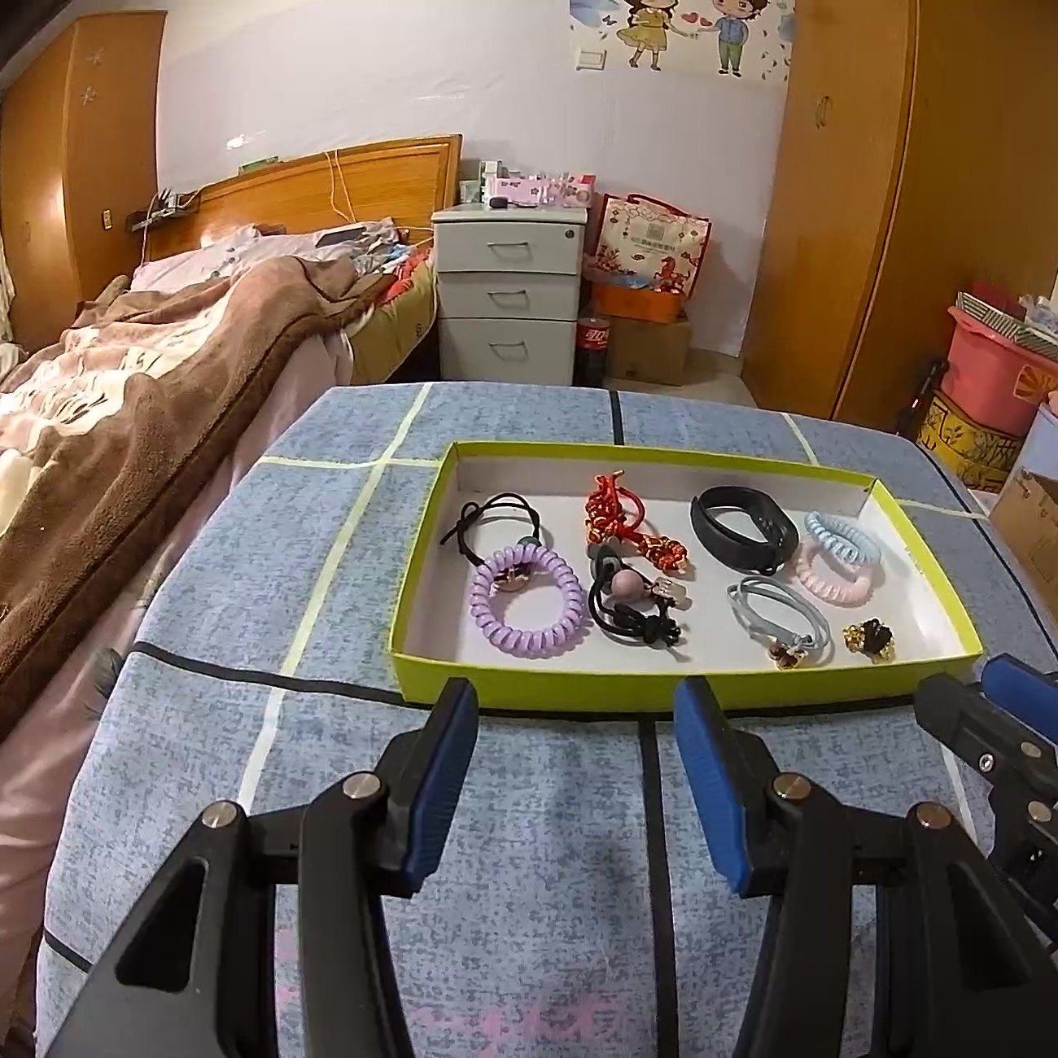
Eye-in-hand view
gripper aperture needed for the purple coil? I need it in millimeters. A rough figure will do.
50
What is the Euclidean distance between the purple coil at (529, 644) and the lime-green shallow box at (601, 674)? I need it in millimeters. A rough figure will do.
48
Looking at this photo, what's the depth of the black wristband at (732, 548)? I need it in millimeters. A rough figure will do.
253
